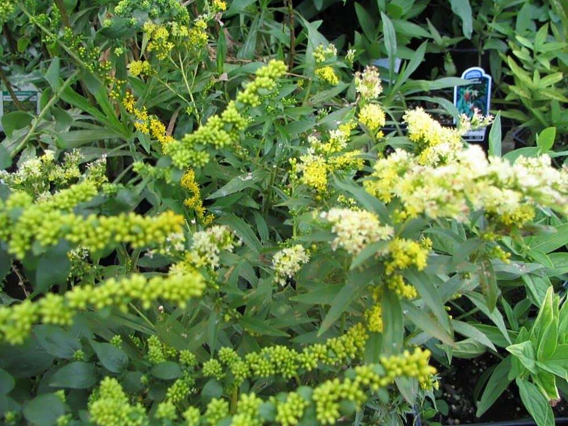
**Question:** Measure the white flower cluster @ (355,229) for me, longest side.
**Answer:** 2.1 inches.

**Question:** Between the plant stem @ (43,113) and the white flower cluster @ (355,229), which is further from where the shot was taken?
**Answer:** The plant stem.

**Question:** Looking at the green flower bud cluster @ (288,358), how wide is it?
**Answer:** 0.9 inches.

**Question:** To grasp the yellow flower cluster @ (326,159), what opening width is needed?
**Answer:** 1.6 inches.

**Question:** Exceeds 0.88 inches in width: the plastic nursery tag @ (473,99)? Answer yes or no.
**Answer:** Yes.

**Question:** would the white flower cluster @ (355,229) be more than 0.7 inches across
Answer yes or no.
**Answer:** Yes.

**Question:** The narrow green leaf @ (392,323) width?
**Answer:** 0.6 inches.

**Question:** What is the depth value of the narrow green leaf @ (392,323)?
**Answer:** 24.6 inches.

